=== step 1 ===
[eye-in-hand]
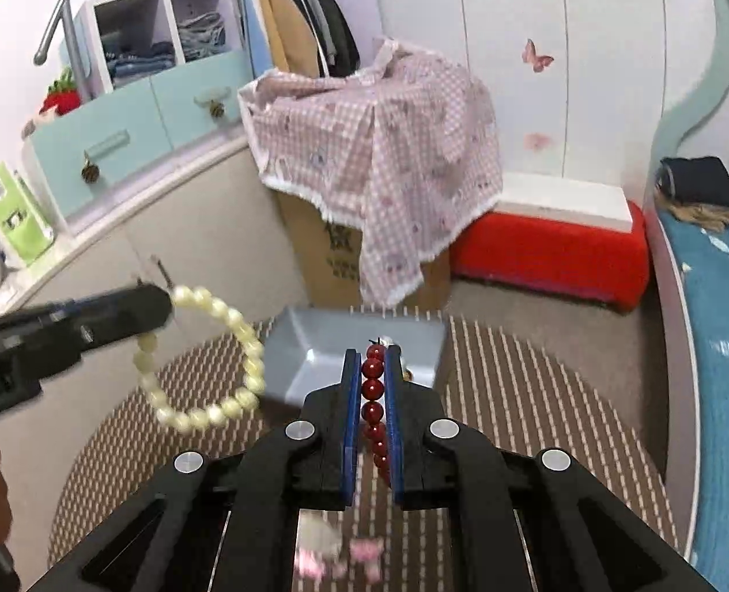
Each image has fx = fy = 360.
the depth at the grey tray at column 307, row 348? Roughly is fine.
35 cm.

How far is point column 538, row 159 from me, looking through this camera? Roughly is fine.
128 cm.

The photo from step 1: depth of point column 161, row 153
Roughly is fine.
82 cm.

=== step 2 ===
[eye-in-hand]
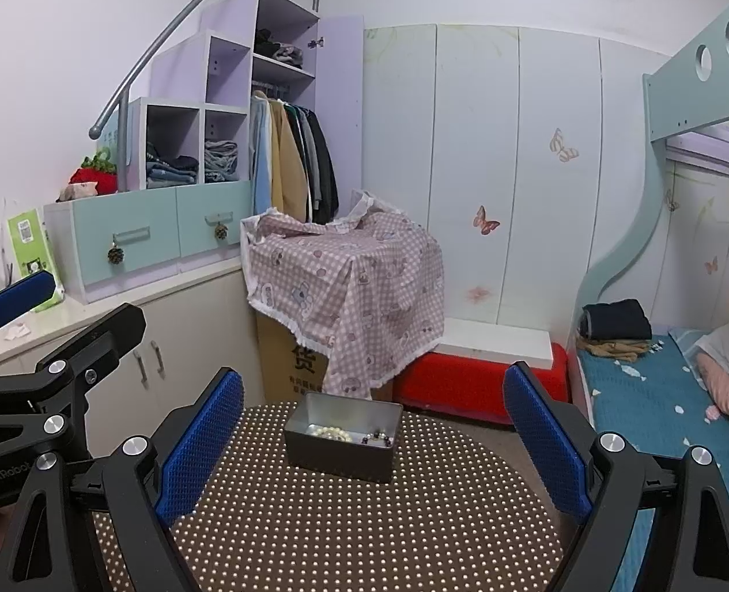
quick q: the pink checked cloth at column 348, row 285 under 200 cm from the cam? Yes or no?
Yes.

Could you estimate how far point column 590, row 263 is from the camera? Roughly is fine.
142 cm.

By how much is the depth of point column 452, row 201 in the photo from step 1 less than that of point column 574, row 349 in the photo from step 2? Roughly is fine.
29 cm.

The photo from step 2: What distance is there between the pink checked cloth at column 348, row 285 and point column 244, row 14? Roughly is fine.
124 cm.

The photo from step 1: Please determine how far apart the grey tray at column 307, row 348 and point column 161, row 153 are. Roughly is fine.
83 cm.

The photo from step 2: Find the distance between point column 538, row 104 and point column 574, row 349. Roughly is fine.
112 cm.

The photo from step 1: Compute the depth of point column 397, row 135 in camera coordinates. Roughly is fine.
79 cm.

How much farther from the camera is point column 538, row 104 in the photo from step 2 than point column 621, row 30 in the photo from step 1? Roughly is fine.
56 cm.

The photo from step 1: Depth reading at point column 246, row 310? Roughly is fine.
113 cm.

